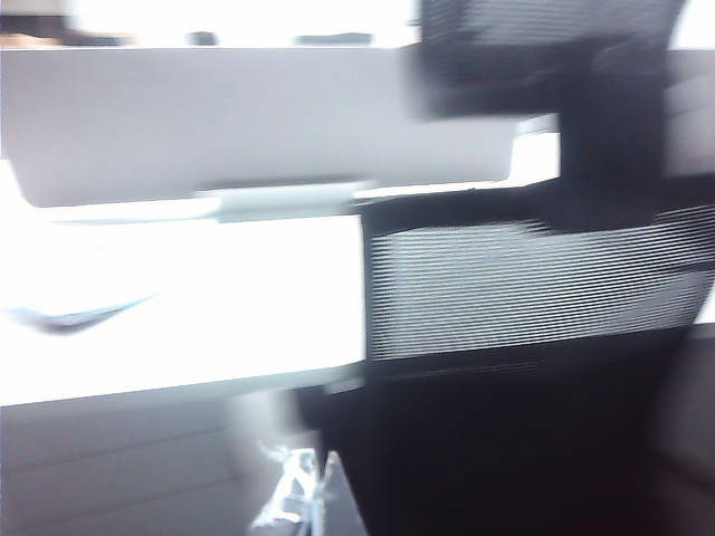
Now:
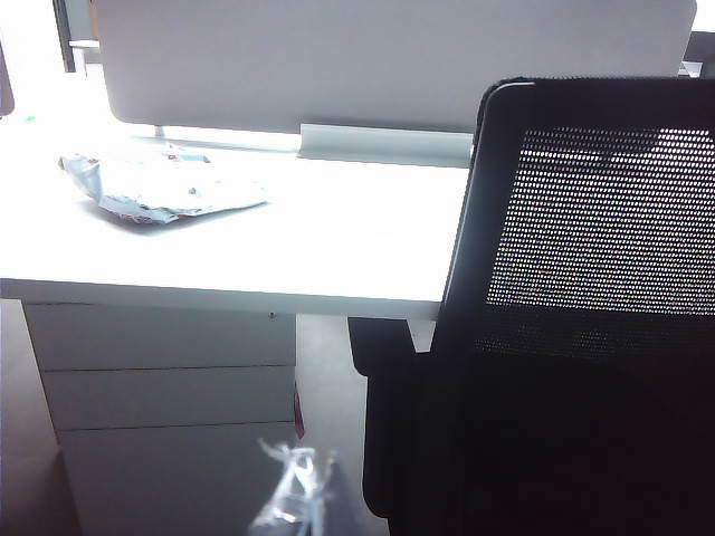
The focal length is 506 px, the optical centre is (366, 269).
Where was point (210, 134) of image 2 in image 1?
[119, 208]
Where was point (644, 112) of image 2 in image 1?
[475, 210]
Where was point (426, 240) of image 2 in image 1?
[335, 300]
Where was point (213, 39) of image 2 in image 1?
[110, 120]
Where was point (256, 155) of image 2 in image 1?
[168, 227]
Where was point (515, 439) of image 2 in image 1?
[432, 467]
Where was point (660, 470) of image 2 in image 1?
[556, 470]
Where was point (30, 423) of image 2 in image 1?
out of view
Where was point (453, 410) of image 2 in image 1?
[374, 455]
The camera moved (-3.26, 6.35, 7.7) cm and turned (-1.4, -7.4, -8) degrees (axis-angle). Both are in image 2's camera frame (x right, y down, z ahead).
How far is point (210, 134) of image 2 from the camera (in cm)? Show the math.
In image 1: (119, 208)
Lens distortion: small
With the camera's turn undone = (119, 208) rotated by (1.4, 7.4, 8) degrees = (206, 171)
Disparity in y = 171 - 134 = 37 px
Pixels from centre = 171 - 269 = -98 px
Depth = (focal length × move down - pixels from centre × move ahead) / disparity = (506 × 6.35 - (-98) × 7.7) / 37 = (3213.1 - (-754.6)) / 37 = 3967.7 / 37 = 107.2 cm
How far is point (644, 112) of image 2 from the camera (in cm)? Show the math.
In image 1: (475, 210)
Lens distortion: small
With the camera's turn undone = (475, 210) rotated by (1.4, 7.4, 8) degrees = (554, 216)
Disparity in y = 216 - 112 = 104 px
Pixels from centre = 216 - 269 = -53 px
Depth = (focal length × move down - pixels from centre × move ahead) / disparity = (506 × 6.35 - (-53) × 7.7) / 104 = (3213.1 - (-408.1)) / 104 = 3621.2 / 104 = 34.8 cm
